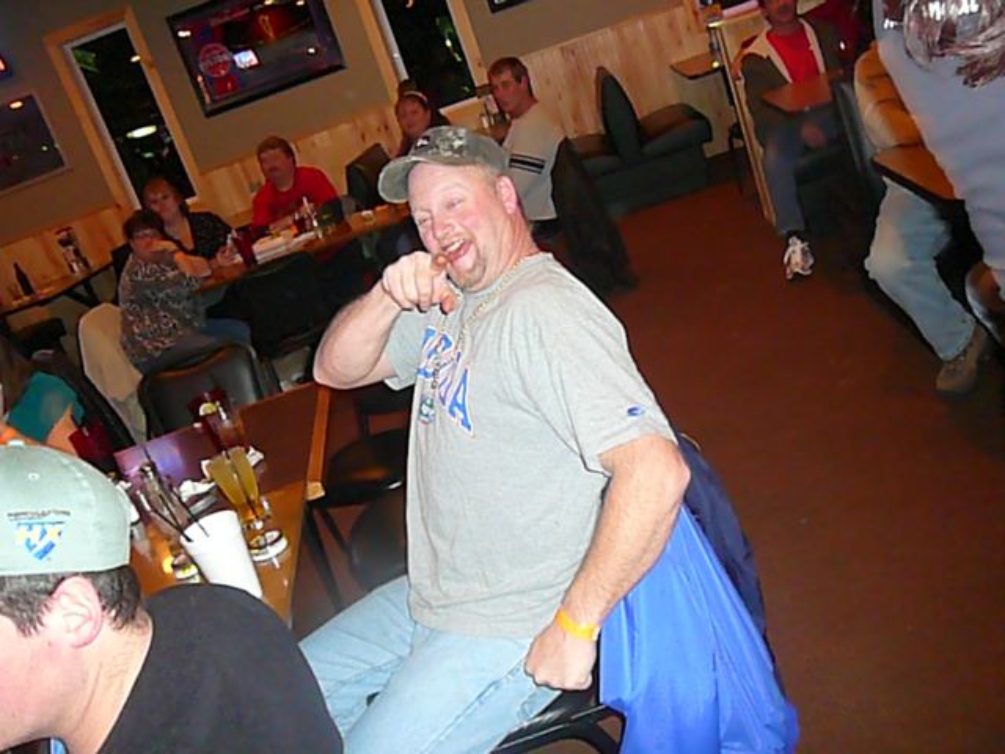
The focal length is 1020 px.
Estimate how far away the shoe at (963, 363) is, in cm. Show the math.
Edges: (988, 337), (937, 390)
Actual span across the view ≈ 22.8 cm
Span in the image = √((988 − 937)² + (390 − 337)²) = 74 px
Depth = focal length × actual span / span in the image = 1020 × 22.8 / 74 = 314.3 cm
